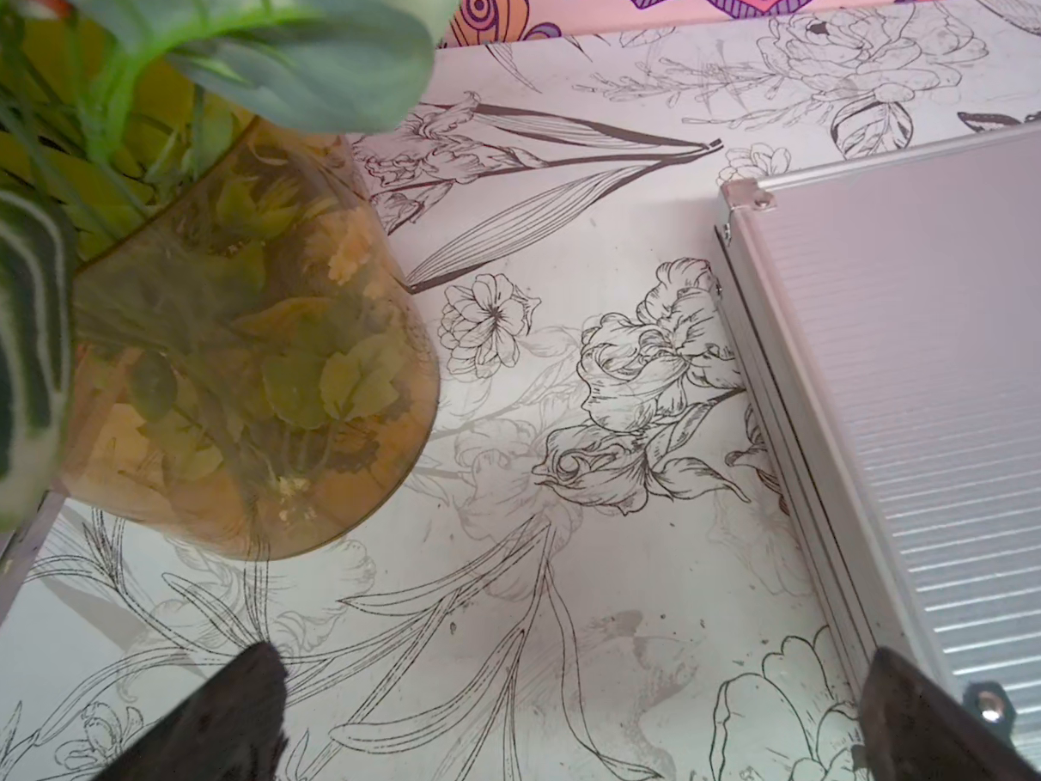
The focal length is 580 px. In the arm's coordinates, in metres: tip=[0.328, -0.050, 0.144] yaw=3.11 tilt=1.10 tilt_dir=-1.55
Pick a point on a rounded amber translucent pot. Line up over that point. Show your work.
Rounded amber translucent pot: at (253, 374)
Spot straight below the gripper: (616, 744)
Offset right in the image: about -0.108 m
Offset up in the image: about 0.090 m
Image right, in the arm's axes = (cos(yaw), sin(yaw)) = (cos(3.11), sin(3.11)) = (-1.000, 0.032)
Image up, in the arm's axes = (-sin(yaw), cos(yaw)) = (-0.032, -1.000)
Move = offset right * image right + offset up * image up = -0.108 * (-1.000, 0.032) + 0.090 * (-0.032, -1.000) = (0.105, -0.093) m
Goal = tip + move = (0.328, -0.050) + (0.105, -0.093) = (0.433, -0.143) m
Distance to move = sqrt(0.105^2 + (-0.093)^2) = 0.140 m
Lined up before the move (within 0.02 m)? 0.140 >= 0.02, so no
